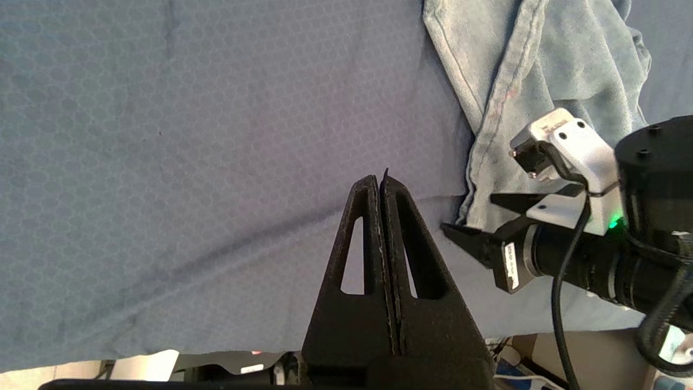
How far away does the spot at pixel x=38, y=205 sit from the point where this was shot (centimetres)? Round it. approx. 19 centimetres
Let me know whether the shorts at pixel x=541, y=71 is farther from the camera than 60 centimetres. no
The spot at pixel x=608, y=116: more than 90 centimetres from the lens or not? no
Where along the depth axis is the spot at pixel x=527, y=221, counting from the camera (centimetres)? Round it. approx. 29 centimetres
